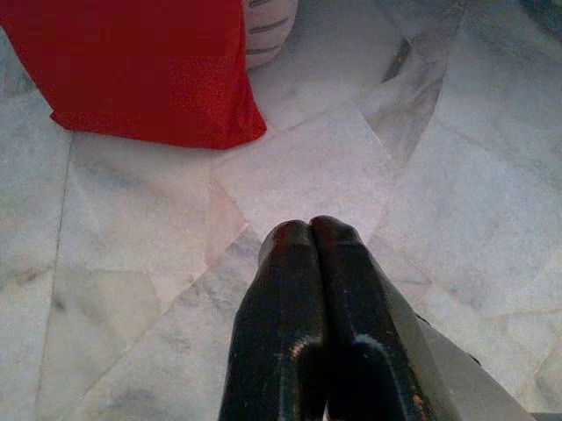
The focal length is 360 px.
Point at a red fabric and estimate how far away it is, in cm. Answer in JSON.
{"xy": [145, 70], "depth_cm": 49.8}
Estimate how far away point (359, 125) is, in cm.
68.3
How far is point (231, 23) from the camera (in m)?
0.45
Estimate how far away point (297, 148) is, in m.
0.68
